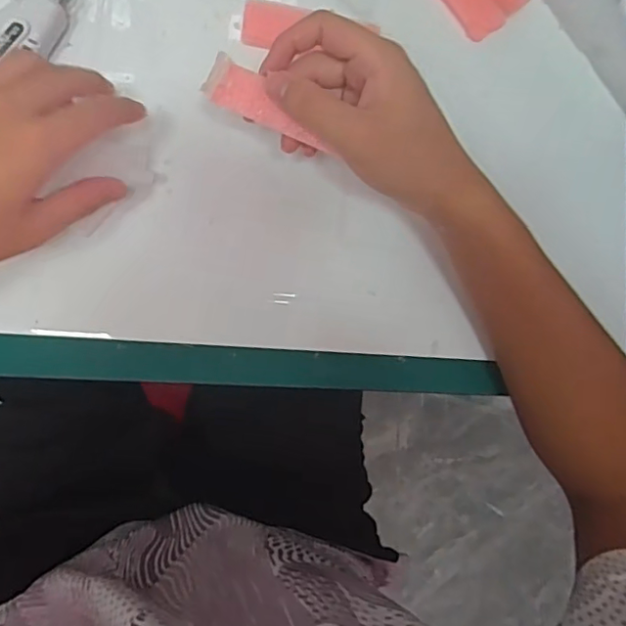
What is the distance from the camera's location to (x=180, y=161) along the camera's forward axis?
0.355 m

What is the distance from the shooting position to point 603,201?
0.401 meters

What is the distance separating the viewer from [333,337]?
14.79 inches

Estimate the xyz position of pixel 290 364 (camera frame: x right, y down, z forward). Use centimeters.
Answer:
(-1.5, 3.3, 37.8)

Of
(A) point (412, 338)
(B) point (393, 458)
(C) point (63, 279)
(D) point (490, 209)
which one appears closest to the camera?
(D) point (490, 209)

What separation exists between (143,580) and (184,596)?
0.039 meters

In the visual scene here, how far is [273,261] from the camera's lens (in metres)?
0.369

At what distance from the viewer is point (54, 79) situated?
274mm

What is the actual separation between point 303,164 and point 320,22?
3.95 inches

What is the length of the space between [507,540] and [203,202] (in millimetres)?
1055

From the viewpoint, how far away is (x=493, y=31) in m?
0.391

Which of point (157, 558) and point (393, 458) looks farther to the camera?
point (393, 458)

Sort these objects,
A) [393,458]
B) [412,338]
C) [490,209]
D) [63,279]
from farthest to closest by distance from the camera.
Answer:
1. [393,458]
2. [412,338]
3. [63,279]
4. [490,209]

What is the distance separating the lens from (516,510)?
3.748 ft

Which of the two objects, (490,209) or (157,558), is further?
(157,558)

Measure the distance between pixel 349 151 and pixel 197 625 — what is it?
279mm

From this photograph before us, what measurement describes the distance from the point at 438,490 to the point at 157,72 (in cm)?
104.7

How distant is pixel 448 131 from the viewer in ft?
0.981

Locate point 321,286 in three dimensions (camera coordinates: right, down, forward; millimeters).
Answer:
(5, -19, 374)

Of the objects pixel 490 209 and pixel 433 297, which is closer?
pixel 490 209

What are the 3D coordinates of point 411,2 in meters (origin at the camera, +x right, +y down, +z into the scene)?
(0.070, -0.221, 0.381)

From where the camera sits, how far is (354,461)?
1.815 feet

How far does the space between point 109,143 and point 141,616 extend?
0.270m
